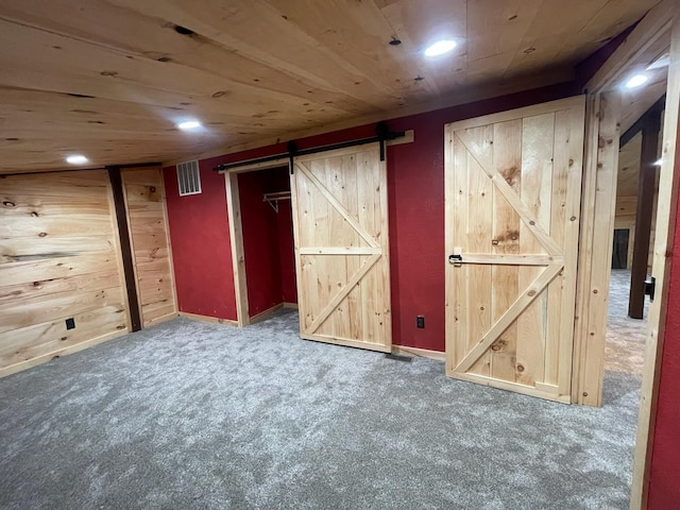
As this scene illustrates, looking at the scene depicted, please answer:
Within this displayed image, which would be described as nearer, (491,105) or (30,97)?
(30,97)

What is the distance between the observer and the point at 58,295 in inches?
132

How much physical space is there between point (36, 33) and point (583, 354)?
126 inches

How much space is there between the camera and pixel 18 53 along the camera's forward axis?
1.15 m

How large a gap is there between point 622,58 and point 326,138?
2.21m

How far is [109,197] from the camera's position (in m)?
3.78

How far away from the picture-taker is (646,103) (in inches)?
128

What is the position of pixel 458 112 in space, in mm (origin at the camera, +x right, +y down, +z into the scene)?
(957, -1154, 2479)

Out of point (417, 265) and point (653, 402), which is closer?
point (653, 402)

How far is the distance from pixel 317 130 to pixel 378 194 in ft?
3.09

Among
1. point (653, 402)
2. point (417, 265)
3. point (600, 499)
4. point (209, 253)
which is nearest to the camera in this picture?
point (653, 402)

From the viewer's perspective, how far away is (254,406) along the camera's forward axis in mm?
2271

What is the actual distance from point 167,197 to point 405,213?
3.41m

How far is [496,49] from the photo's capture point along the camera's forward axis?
5.47ft

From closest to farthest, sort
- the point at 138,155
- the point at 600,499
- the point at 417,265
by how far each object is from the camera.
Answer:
the point at 600,499 → the point at 417,265 → the point at 138,155

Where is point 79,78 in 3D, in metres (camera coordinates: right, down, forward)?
(-1.21, -0.82, 1.42)

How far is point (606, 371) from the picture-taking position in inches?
99.7

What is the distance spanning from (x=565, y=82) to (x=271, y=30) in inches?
79.5

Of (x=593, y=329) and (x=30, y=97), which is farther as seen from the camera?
(x=593, y=329)

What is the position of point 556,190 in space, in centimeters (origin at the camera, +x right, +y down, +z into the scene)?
(141, -42, 200)

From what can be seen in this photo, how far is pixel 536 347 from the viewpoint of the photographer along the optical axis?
2201 millimetres

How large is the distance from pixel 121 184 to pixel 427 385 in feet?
13.7

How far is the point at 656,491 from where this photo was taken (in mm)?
1091
